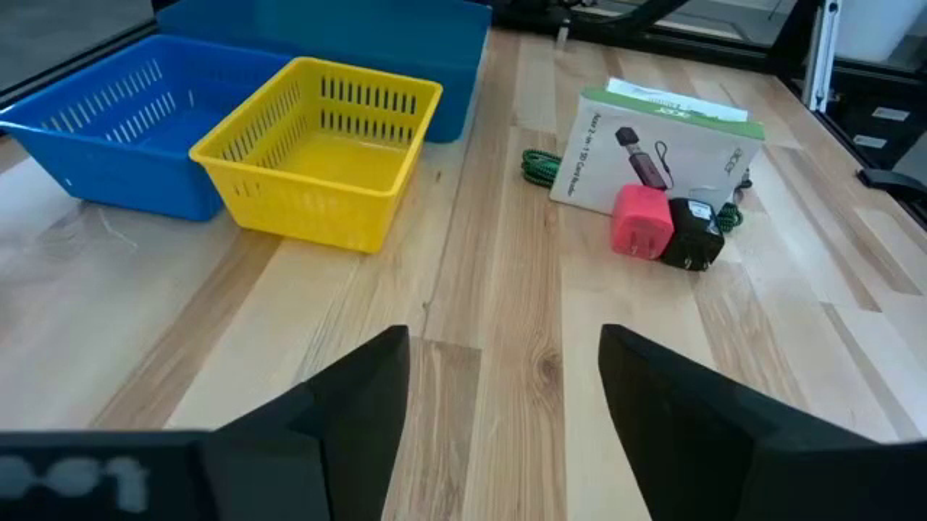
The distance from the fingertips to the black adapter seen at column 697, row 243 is 23.5 cm.
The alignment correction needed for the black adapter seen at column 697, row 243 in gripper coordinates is 13.6 cm right and 3.4 cm down.
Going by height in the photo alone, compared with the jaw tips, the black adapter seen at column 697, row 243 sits higher.
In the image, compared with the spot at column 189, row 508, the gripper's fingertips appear higher.
